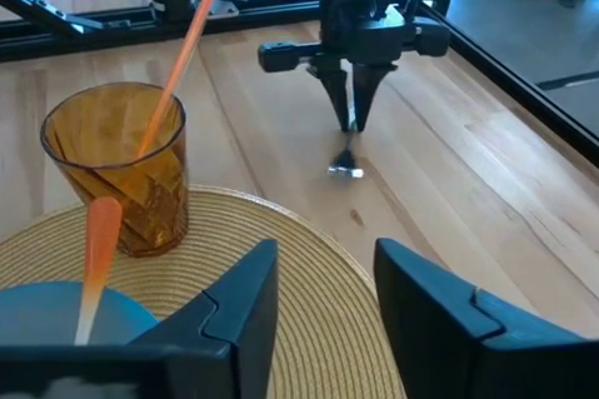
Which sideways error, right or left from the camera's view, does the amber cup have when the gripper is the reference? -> left
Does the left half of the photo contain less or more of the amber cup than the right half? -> more
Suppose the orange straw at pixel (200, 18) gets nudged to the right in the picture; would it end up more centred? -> yes
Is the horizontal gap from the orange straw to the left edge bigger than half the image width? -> no
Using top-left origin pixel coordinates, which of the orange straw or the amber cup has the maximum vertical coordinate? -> the amber cup
